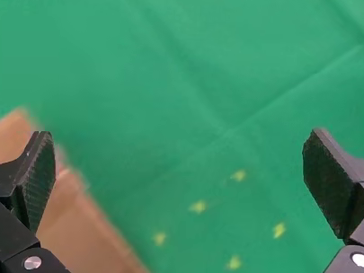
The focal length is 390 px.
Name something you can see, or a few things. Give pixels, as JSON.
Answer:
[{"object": "box", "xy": [82, 229]}]

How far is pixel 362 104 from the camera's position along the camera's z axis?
1.813 feet

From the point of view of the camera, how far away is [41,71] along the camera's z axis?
45.7 centimetres

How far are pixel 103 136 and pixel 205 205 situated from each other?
0.15 m

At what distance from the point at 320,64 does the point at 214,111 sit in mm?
171

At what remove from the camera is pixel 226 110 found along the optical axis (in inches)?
19.86

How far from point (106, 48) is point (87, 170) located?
0.501 feet

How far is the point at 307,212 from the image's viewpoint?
507 mm

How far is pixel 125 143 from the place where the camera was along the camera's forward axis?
468mm

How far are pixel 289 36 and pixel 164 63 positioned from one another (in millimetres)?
184

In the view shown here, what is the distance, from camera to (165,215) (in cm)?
46.5

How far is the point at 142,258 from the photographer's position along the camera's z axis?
0.45 meters

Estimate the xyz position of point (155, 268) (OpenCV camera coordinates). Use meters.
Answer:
(-0.032, 0.150, 0.452)

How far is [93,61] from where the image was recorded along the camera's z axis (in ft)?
1.56

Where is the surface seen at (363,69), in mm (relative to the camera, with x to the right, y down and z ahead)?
(254, -95, 563)
